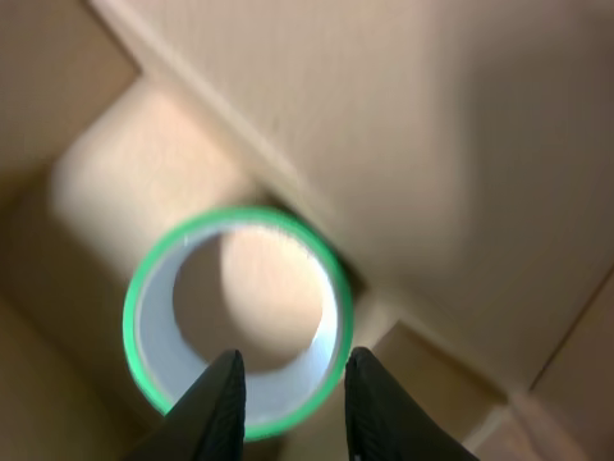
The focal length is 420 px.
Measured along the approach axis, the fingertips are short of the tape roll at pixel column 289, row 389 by 6 cm.
